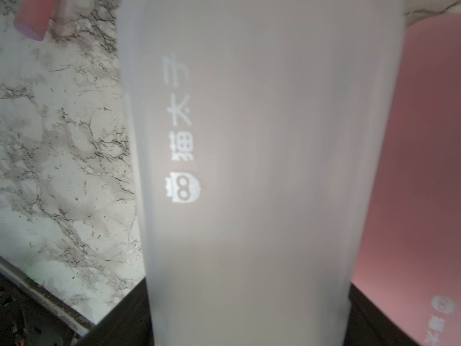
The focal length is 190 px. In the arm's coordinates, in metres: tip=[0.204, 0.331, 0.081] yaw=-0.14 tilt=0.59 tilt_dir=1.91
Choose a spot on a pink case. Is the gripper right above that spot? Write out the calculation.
Pink case: pixel (438, 179)
Going straight down, the gripper lands at: (265, 239)
Error right in the image ≈ 0.121 m
Error up in the image ≈ 0.049 m
Image right, in the arm's axes = (cos(yaw), sin(yaw)) = (cos(-0.14), sin(-0.14)) = (0.990, -0.140)
Image up, in the arm's axes = (-sin(yaw), cos(yaw)) = (0.140, 0.990)
Move = error right × image right + error up × image up = 0.121 × (0.990, -0.140) + 0.049 × (0.140, 0.990) = (0.127, 0.032) m
Goal = tip + move = (0.204, 0.331) + (0.127, 0.032) = (0.331, 0.363) m
Length of the move = √(0.127² + 0.032²) = 0.131 m
Lined up (within 0.02 m)? 0.131 ≥ 0.02, so no
